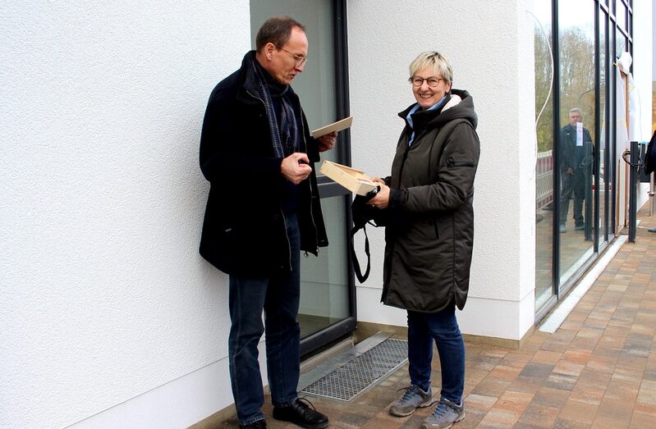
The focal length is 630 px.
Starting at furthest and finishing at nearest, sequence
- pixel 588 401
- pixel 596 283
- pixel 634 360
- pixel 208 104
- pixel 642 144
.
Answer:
1. pixel 642 144
2. pixel 596 283
3. pixel 634 360
4. pixel 588 401
5. pixel 208 104

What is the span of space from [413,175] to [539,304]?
2479 mm

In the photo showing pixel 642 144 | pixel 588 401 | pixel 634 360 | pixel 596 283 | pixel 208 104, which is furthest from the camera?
pixel 642 144

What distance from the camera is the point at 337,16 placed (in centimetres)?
451

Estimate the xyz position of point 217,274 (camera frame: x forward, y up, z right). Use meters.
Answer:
(3.06, -0.29, -0.54)

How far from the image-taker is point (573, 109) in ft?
20.0

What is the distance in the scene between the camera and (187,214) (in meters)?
2.86

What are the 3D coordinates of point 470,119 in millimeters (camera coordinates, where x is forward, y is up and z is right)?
(2938, 444, 662)

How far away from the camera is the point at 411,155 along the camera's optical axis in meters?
3.02

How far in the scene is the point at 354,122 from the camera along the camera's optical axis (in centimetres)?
462

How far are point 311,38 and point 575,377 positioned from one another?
2673 mm

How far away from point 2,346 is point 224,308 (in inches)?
45.9

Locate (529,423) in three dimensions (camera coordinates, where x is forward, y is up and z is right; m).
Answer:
(3.06, -1.02, 0.98)

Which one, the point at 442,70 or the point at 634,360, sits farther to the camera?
the point at 634,360

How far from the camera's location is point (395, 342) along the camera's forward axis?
4410 mm

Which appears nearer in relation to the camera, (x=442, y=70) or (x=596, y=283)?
(x=442, y=70)

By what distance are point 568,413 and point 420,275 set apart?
3.50 feet

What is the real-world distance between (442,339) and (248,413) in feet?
3.18

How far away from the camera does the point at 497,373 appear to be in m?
3.77

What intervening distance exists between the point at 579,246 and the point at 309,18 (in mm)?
3937

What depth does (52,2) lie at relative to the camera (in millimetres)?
2227

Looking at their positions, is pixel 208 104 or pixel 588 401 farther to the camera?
pixel 588 401

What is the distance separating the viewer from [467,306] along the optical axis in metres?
4.37
